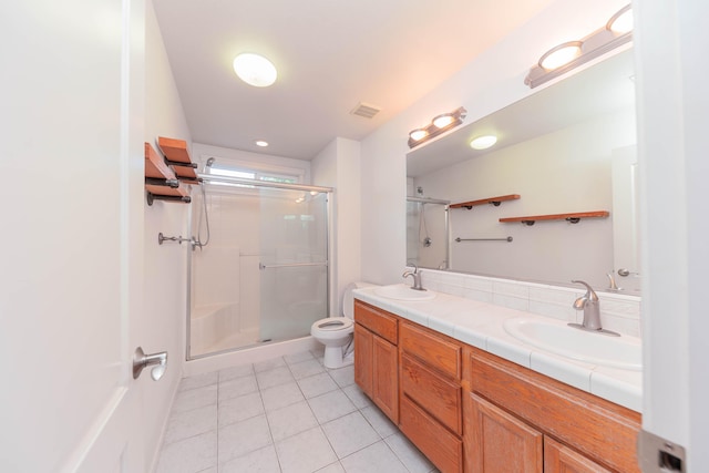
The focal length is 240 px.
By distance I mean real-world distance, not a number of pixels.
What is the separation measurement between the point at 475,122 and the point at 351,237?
1.68 metres

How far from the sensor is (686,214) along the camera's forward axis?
283mm

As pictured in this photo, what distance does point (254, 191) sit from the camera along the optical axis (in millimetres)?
2674

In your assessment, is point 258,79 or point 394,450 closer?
point 394,450

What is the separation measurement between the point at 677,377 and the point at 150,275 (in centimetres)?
177

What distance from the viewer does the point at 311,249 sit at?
2.90m

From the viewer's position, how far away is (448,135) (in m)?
1.82

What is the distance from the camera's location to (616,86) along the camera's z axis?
3.53 ft

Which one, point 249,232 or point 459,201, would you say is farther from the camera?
point 249,232

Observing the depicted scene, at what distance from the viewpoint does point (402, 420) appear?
4.69 ft

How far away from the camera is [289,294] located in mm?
2789

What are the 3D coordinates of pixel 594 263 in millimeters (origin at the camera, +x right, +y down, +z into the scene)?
(1136, 126, 1147)

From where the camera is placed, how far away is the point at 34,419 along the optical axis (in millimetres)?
282

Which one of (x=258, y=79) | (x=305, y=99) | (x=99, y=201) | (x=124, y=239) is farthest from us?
(x=305, y=99)

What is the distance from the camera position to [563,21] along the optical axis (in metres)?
1.22

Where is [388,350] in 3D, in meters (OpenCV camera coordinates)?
(0.22, 0.73, 1.55)

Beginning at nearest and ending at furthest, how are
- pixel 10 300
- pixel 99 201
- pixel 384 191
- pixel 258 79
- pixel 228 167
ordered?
pixel 10 300 → pixel 99 201 → pixel 258 79 → pixel 384 191 → pixel 228 167

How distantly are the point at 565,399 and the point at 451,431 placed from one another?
570 millimetres

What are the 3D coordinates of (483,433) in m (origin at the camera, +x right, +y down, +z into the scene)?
(0.53, 0.81, 1.00)

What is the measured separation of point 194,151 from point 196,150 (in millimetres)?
35

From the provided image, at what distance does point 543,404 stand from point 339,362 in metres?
1.84

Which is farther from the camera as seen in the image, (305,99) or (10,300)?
(305,99)

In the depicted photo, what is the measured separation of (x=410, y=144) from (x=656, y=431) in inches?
82.8
